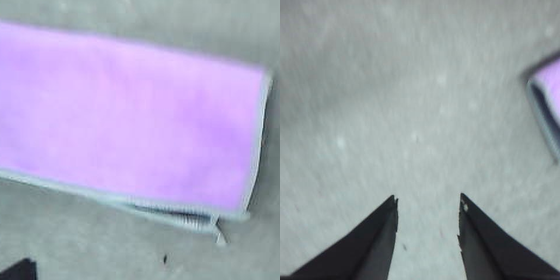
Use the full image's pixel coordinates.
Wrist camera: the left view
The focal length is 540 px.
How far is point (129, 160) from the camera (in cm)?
38.4
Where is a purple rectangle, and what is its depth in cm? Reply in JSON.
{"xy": [109, 117], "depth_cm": 39.4}
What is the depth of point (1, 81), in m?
0.403
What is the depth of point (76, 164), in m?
0.383
